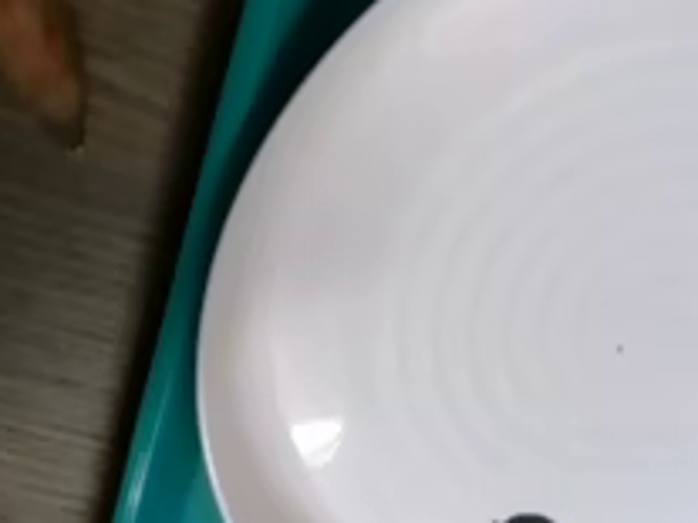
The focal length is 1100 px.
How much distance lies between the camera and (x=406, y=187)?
20.5 cm

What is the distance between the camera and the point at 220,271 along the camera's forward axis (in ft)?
0.61

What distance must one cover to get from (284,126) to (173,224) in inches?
1.61

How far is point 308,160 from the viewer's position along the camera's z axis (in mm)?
186

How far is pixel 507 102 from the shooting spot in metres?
0.20

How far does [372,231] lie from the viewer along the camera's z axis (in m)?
0.21

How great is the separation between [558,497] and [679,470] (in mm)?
26

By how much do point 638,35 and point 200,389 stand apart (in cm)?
10.1

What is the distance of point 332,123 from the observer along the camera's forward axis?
18.5 cm

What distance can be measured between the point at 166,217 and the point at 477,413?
0.07 m

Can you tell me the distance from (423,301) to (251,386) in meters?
0.04

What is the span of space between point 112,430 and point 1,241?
0.05 m

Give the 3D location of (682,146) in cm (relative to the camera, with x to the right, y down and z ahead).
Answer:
(6.2, -2.2, 21.7)

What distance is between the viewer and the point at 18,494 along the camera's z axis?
0.23 meters

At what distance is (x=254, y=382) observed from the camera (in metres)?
0.21

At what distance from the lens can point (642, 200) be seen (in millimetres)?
220

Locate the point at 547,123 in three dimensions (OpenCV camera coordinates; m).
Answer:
(0.036, -0.026, 0.209)

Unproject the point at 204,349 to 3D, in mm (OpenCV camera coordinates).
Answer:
(-26, 15, 191)
